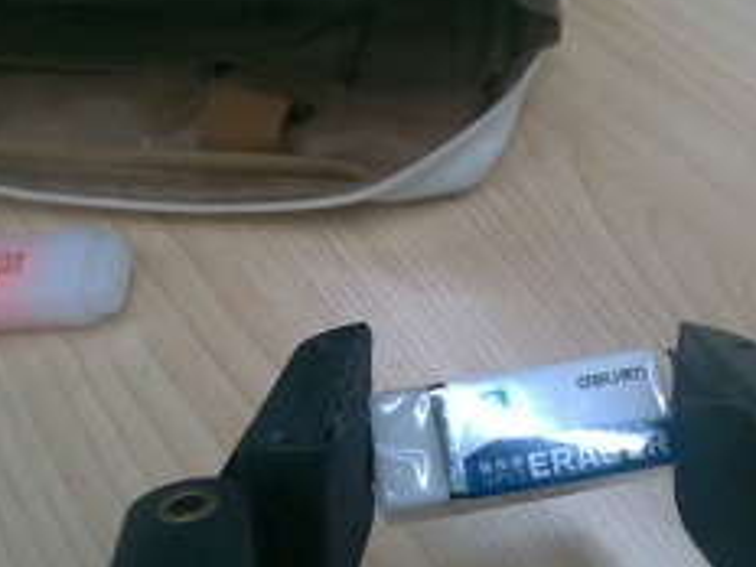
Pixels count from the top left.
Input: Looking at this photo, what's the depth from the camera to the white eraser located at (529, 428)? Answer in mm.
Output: 85 millimeters
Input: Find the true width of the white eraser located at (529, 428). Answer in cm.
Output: 1.6 centimeters
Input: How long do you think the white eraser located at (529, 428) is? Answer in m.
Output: 0.036 meters
